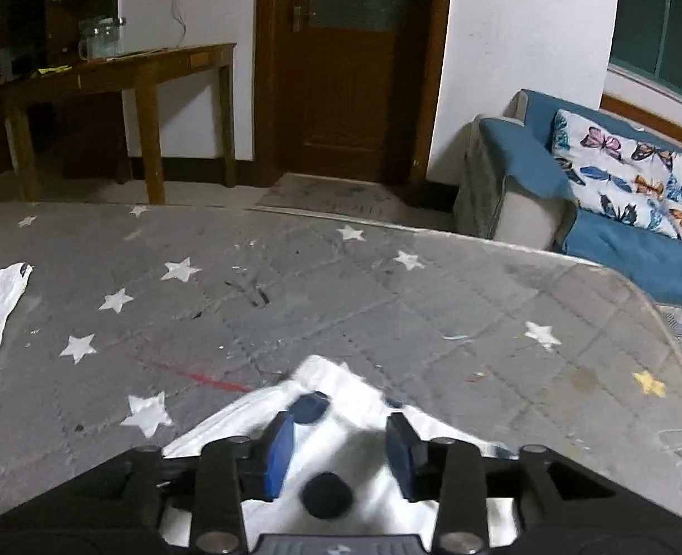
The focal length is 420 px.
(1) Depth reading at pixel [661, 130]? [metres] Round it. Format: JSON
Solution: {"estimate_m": 1.8}
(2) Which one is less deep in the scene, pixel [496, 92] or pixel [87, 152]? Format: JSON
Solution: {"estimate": "pixel [496, 92]"}
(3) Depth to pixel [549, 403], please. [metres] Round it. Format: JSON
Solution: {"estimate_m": 0.2}
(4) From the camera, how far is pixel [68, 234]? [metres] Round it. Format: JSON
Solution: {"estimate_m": 0.3}
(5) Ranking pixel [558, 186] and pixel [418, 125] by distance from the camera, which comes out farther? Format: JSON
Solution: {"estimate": "pixel [418, 125]"}
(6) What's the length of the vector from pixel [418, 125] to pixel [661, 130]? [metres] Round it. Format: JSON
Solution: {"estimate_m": 1.5}
